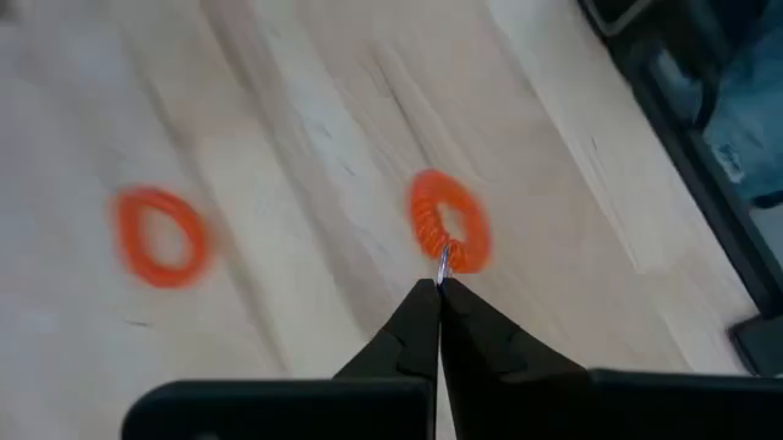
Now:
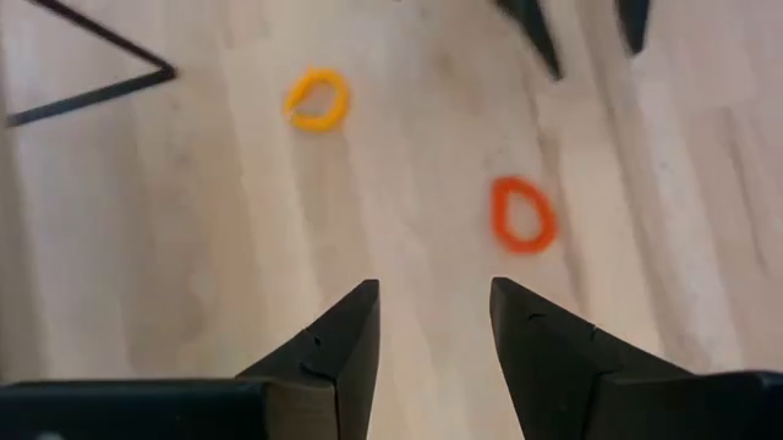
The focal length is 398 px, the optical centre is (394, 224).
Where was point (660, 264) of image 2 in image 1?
[346, 257]
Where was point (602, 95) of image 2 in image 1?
[232, 62]
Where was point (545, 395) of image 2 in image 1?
on the gripper
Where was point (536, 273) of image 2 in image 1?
[199, 308]
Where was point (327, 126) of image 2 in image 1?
out of view
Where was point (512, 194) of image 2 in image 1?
[145, 210]
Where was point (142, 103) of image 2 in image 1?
out of view
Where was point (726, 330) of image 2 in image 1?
hidden
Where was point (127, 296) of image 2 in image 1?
out of view
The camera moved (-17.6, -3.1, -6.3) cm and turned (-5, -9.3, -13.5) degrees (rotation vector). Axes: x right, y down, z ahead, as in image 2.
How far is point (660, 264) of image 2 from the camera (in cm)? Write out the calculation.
In image 1: (346, 257)
Lens distortion: small
Without the rotation = (346, 257) rotated by (5, 9.3, 13.5) degrees = (408, 218)
Shift in x = 408 - 660 = -252 px
Pixels from centre = 408 - 394 = 14 px
Depth = (focal length × move right - pixels from centre × move ahead) / shift = (398 × (-17.6) - 14 × (-6.3)) / (-252) = (-7004.8 - (-88.2)) / (-252) = -6916.6 / (-252) = 27.4 cm
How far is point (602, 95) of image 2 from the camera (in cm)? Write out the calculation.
In image 1: (232, 62)
Lens distortion: small
Without the rotation = (232, 62) rotated by (5, 9.3, 13.5) degrees = (343, 2)
Shift in x = 343 - 602 = -259 px
Pixels from centre = 343 - 394 = -51 px
Depth = (focal length × move right - pixels from centre × move ahead) / shift = (398 × (-17.6) - (-51) × (-6.3)) / (-259) = (-7004.8 - 321.3) / (-259) = -7326.1 / (-259) = 28.3 cm
